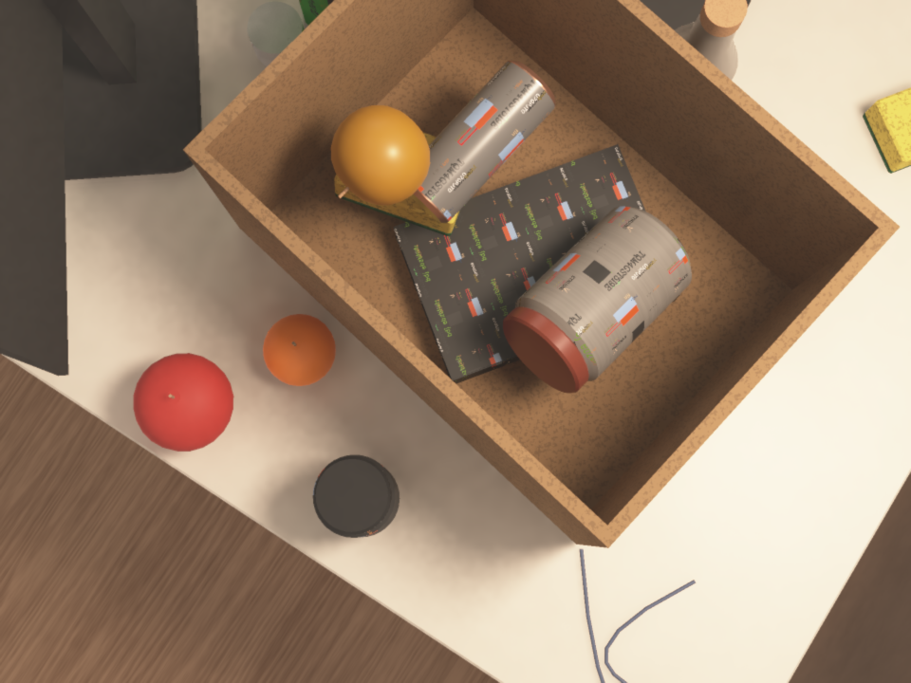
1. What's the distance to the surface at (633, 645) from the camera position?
~39.3 inches
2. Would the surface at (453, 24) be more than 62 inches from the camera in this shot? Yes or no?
No
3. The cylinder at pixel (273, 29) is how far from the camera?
~41.0 inches
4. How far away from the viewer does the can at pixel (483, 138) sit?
~36.7 inches
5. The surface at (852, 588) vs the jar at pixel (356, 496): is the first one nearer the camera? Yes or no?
No
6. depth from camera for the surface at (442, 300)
~39.7 inches
